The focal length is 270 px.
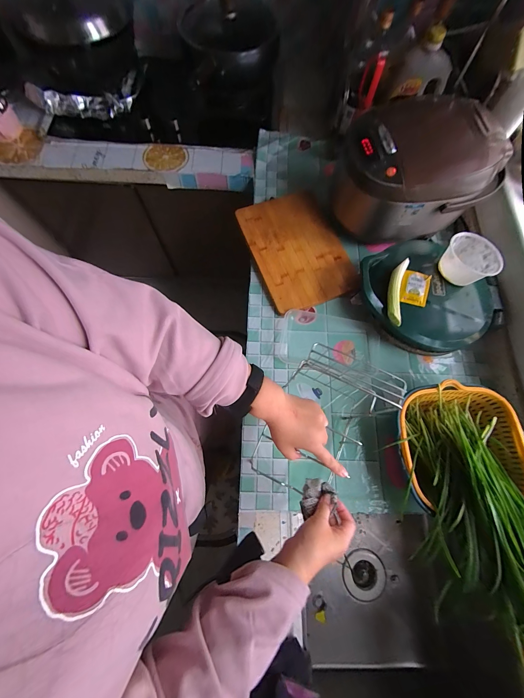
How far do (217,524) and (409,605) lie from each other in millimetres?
834

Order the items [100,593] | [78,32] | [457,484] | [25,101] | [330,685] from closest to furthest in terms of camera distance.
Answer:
[100,593] < [457,484] < [330,685] < [78,32] < [25,101]

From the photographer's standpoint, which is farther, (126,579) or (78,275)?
(78,275)

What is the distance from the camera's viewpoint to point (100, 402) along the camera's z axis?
0.197 metres

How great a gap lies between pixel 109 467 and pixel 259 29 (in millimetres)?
1135

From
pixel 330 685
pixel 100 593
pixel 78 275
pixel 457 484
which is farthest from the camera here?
pixel 330 685

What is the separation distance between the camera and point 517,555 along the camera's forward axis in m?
0.392

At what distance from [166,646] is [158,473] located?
0.754 feet

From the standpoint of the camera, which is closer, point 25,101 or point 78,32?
point 78,32

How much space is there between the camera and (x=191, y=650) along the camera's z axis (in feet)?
0.918

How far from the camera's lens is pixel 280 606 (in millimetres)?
310

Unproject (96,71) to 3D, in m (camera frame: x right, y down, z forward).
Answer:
(-0.510, -0.857, 0.821)

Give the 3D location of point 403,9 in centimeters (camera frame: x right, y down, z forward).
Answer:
(33.5, -80.3, 62.9)

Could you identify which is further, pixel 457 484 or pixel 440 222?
pixel 440 222

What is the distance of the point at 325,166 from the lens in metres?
0.838

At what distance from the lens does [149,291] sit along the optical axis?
309 mm

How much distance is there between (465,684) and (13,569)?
0.854 meters

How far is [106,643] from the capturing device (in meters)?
0.153

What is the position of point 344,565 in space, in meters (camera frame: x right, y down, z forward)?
(0.216, 0.566, 0.695)

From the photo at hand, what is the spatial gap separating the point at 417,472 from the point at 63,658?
0.570m

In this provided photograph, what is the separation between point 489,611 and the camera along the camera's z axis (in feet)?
1.333

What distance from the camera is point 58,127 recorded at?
93.4cm

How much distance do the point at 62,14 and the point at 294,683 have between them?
1.606 meters
